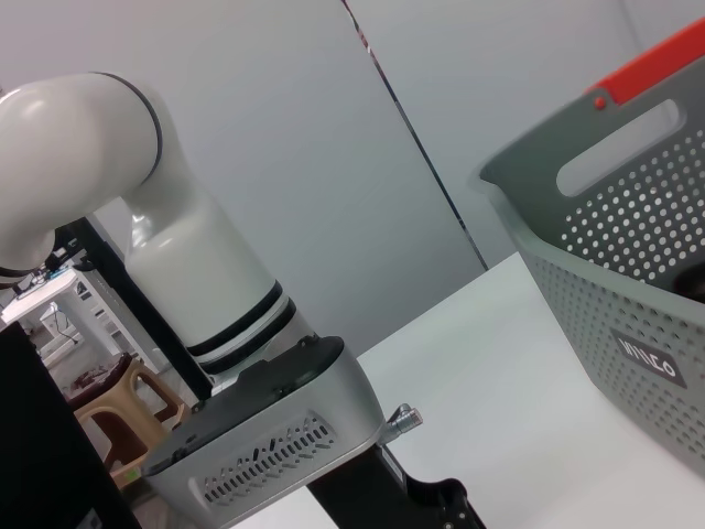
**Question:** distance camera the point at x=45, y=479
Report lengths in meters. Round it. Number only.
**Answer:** 0.82

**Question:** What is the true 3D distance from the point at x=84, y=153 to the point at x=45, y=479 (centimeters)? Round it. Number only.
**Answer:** 65

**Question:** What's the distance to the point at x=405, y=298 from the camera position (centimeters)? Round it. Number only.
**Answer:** 91

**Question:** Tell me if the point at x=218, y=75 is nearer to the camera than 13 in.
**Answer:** No.

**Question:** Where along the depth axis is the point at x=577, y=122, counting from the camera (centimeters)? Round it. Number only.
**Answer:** 51

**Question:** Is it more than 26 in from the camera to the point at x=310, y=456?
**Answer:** No.

